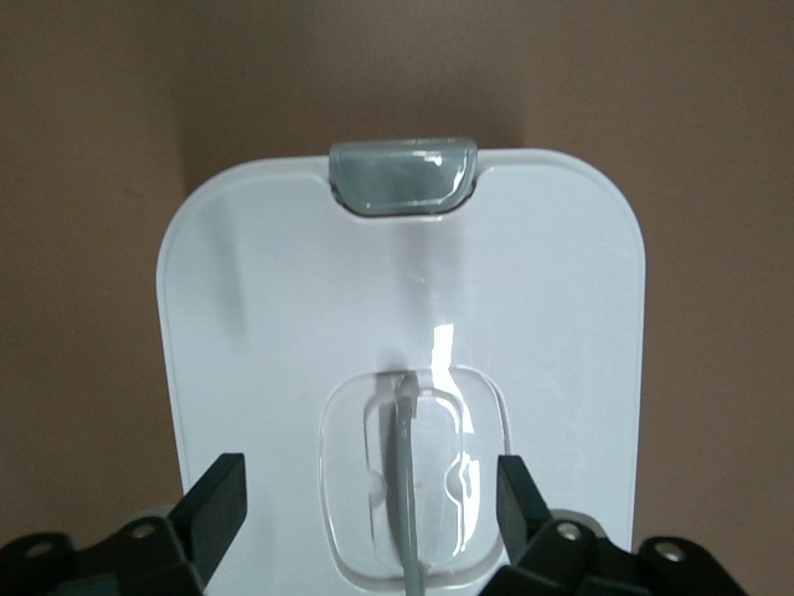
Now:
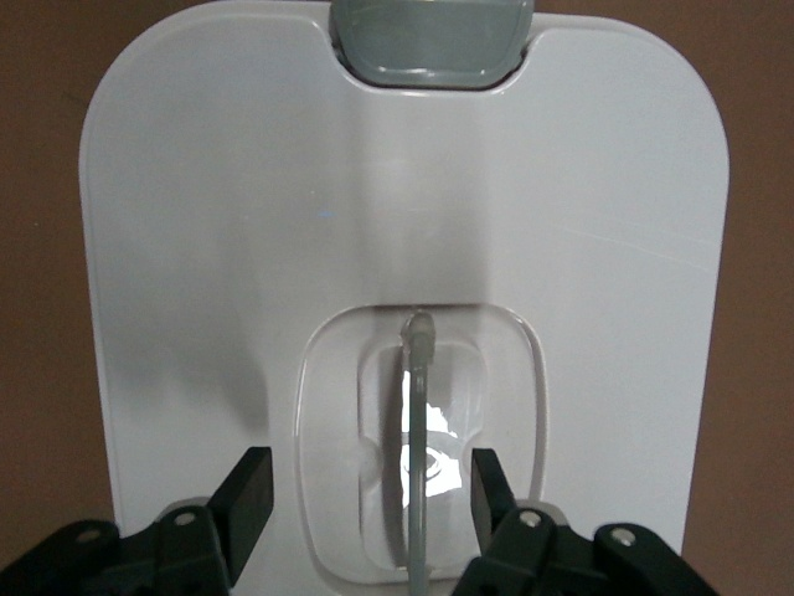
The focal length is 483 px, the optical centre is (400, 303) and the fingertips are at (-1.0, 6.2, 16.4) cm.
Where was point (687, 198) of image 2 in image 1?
[612, 277]
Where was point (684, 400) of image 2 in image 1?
[621, 432]
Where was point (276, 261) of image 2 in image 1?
[300, 343]
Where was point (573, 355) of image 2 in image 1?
[529, 403]
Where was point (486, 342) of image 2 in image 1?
[460, 396]
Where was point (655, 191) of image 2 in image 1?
[585, 274]
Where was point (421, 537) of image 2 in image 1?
[411, 542]
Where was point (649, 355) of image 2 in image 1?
[590, 399]
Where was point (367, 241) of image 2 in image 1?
[366, 326]
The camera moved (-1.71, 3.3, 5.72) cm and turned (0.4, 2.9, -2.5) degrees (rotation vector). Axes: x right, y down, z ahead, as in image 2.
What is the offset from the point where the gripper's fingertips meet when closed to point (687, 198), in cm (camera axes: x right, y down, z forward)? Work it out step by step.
Match in image 1: (612, 277)
Lens distortion: small
Corrected for the turn = (612, 277) rotated by (-0.4, -2.9, 2.5) degrees = (584, 289)
Disparity in x = 584 − 687 = -103 px
Pixels from centre = 584 − 400 = 184 px
Depth = (focal length × move right − pixels from centre × move ahead) / disparity = (483 × (-1.71) − 184 × 5.72) / (-103) = (-825.93 − 1052.48) / (-103) = -1878.41 / (-103) = 18.2 cm
Right of the camera = (x − centre x) × depth / focal length = (687 − 400) × 18.2 / 483 = 10.8 cm
Down from the camera = (y − centre y) × depth / focal length = (198 − 303) × 18.2 / 483 = -4.0 cm
From the fingertips = (right, down, depth) − fingertips = (10.8, -4.0, 18.2) − (-1.0, 6.2, 16.4) = (11.8, -10.2, 1.8) cm
If I closed now, would that point be between the fingertips? no
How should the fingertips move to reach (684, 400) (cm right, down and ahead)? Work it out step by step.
Match in image 1: (621, 432)
Lens distortion: small
Corrected for the turn = (621, 432) rotated by (-0.4, -2.9, 2.5) degrees = (587, 442)
Disparity in x = 587 − 684 = -97 px
Pixels from centre = 587 − 400 = 187 px
Depth = (focal length × move right − pixels from centre × move ahead) / disparity = (483 × (-1.71) − 187 × 5.72) / (-97) = (-825.93 − 1069.64) / (-97) = -1895.57 / (-97) = 19.5 cm
Right of the camera = (x − centre x) × depth / focal length = (684 − 400) × 19.5 / 483 = 11.5 cm
Down from the camera = (y − centre y) × depth / focal length = (400 − 303) × 19.5 / 483 = 3.9 cm
From the fingertips = (right, down, depth) − fingertips = (11.5, 3.9, 19.5) − (-1.0, 6.2, 16.4) = (12.5, -2.3, 3.1) cm
If I closed now, would that point be between the fingertips? no
